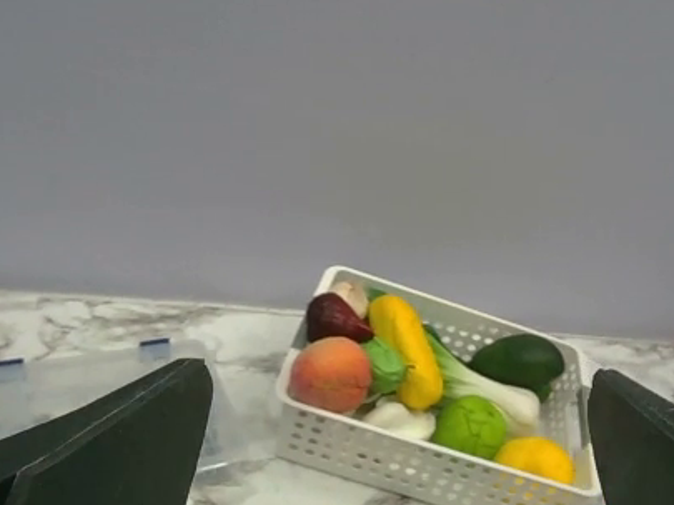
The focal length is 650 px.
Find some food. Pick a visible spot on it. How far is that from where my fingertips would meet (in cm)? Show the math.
Where the fingertips would meet: at (392, 387), depth ~ 14.9 cm
Food: at (333, 367), depth ~ 52.7 cm
Ahead = object depth - fingertip depth = 52.7 - 14.9 = 37.8 cm
Right of the fingertips ~ -6.4 cm
Down from the fingertips ~ 3.2 cm
Straight-line distance = sqrt(ahead**2 + right**2 + down**2) = sqrt(37.8**2 + (-6.4)**2 + 3.2**2) = 38.5 cm
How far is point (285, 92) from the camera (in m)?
0.585
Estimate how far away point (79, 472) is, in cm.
9.4
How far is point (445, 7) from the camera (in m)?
0.568
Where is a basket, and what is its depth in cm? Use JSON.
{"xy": [346, 447], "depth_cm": 56.1}
